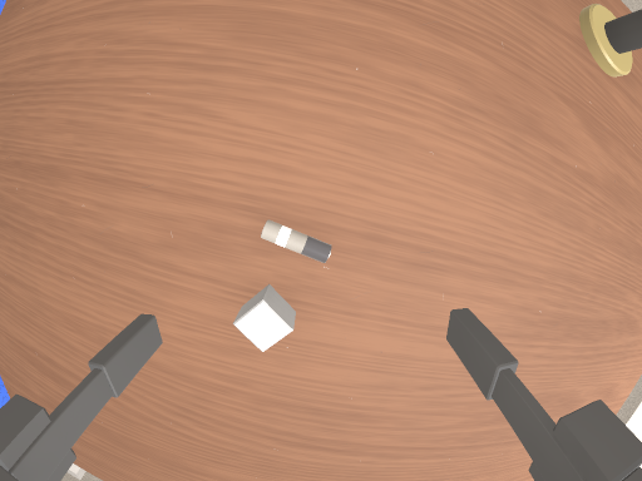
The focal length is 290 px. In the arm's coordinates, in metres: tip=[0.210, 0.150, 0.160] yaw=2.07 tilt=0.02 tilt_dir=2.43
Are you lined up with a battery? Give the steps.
Battery: at (296, 241)
Spot straight below the gripper: (307, 249)
Offset right in the image: about -0.007 m
Offset up in the image: about 0.005 m
Image right, in the arm's axes = (cos(yaw), sin(yaw)) = (cos(2.07), sin(2.07)) = (-0.479, 0.878)
Image up, in the arm's axes = (-sin(yaw), cos(yaw)) = (-0.878, -0.479)
Move = offset right * image right + offset up * image up = -0.007 * (-0.479, 0.878) + 0.005 * (-0.878, -0.479) = (-0.001, -0.009) m
Goal = tip + move = (0.210, 0.150) + (-0.001, -0.009) = (0.209, 0.141) m
Length of the move = sqrt((-0.001)^2 + (-0.009)^2) = 0.009 m
Lined up (within 0.02 m)? 0.009 < 0.02, so yes
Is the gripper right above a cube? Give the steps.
Cube: at (266, 318)
Spot straight below the gripper: (307, 249)
Offset right in the image: about -0.030 m
Offset up in the image: about -0.045 m
Image right, in the arm's axes = (cos(yaw), sin(yaw)) = (cos(2.07), sin(2.07)) = (-0.479, 0.878)
Image up, in the arm's axes = (-sin(yaw), cos(yaw)) = (-0.878, -0.479)
Move = offset right * image right + offset up * image up = -0.030 * (-0.479, 0.878) + (-0.045) * (-0.878, -0.479) = (0.054, -0.005) m
Goal = tip + move = (0.210, 0.150) + (0.054, -0.005) = (0.264, 0.145) m
Length of the move = sqrt(0.054^2 + (-0.005)^2) = 0.054 m
Lined up (within 0.02 m)? 0.054 >= 0.02, so no
